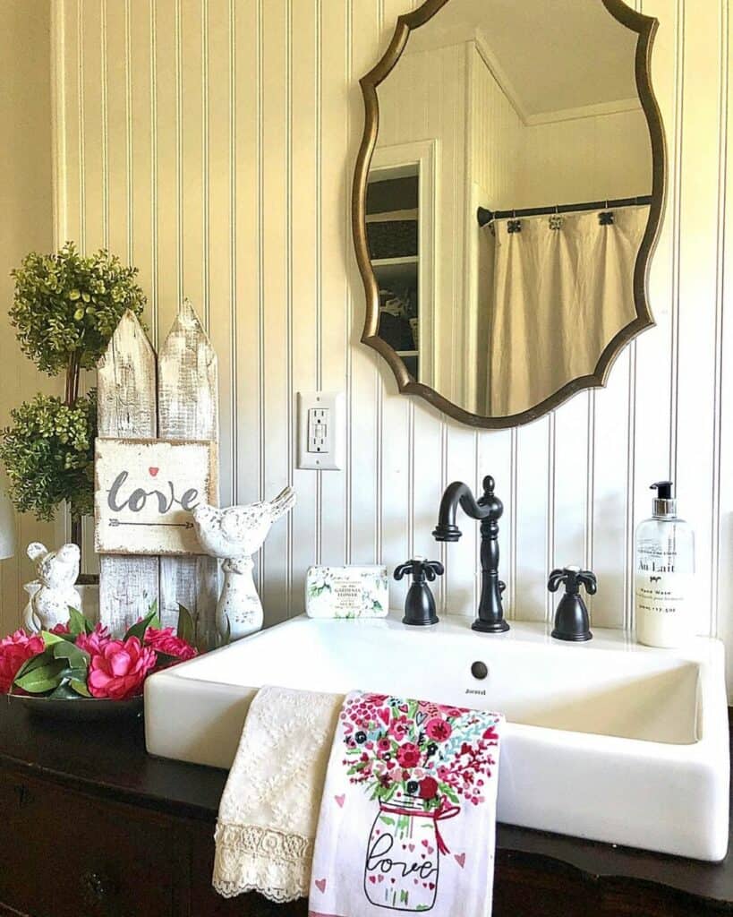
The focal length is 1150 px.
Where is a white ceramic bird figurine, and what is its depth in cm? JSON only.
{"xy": [236, 557], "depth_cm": 161.6}
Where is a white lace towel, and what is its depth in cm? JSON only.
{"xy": [275, 795], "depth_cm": 118.9}
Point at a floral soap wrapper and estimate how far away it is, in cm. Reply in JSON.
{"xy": [347, 591], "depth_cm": 163.9}
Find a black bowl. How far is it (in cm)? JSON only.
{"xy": [78, 708], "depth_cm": 140.8}
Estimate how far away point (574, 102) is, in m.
1.574
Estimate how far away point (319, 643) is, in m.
1.606
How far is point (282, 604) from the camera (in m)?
1.808
